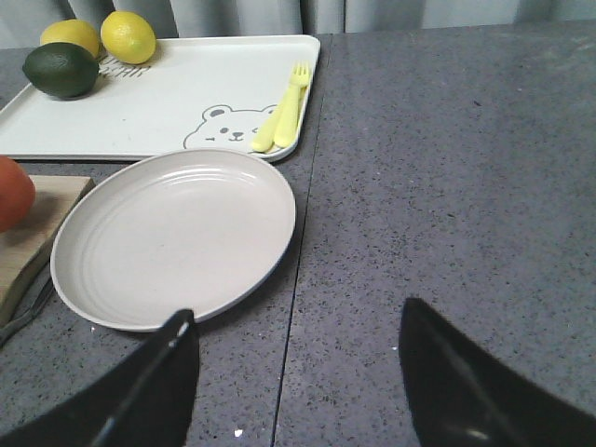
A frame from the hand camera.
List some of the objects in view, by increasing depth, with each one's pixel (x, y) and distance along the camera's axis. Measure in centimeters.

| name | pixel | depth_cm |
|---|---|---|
| dark metal utensil | [14, 326] | 35.1 |
| wooden cutting board | [25, 248] | 39.3 |
| white oval plate | [198, 231] | 40.3 |
| yellow plastic utensil | [263, 142] | 47.4 |
| yellow plastic fork | [285, 133] | 47.7 |
| dark green avocado | [60, 70] | 55.3 |
| white bear tray | [194, 93] | 57.1 |
| yellow lemon | [127, 35] | 59.5 |
| yellow lemon | [81, 33] | 61.8 |

